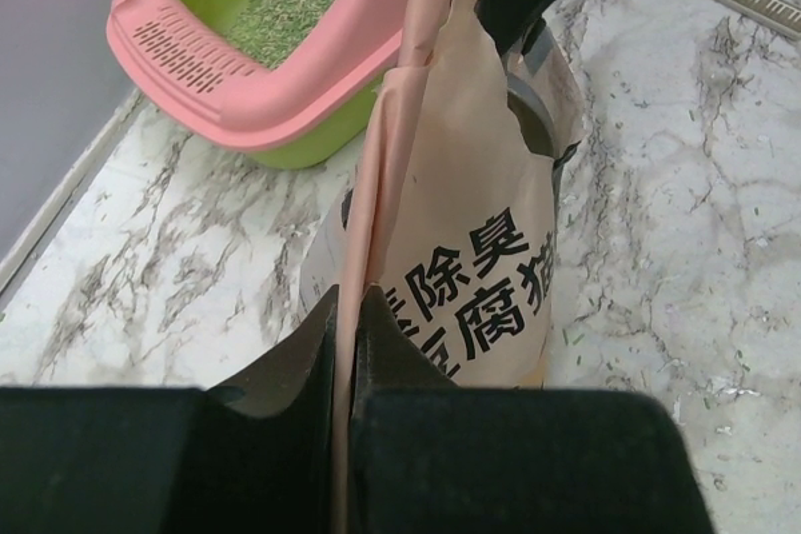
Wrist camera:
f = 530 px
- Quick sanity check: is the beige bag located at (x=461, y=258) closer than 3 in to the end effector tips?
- yes
